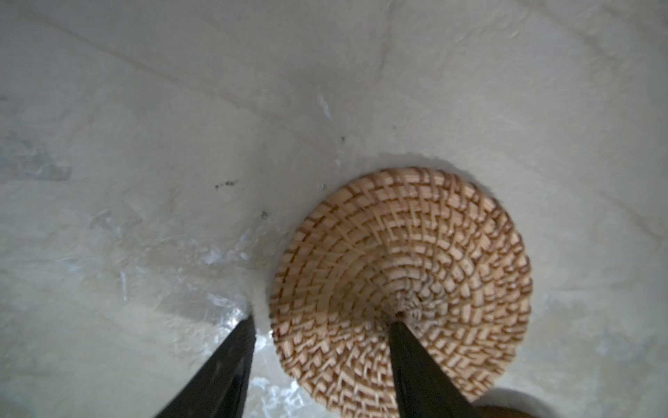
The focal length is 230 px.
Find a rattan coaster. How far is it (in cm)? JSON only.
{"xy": [409, 247], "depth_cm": 9.0}
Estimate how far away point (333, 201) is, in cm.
8.9
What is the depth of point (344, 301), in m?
0.093
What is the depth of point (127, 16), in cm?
7.9
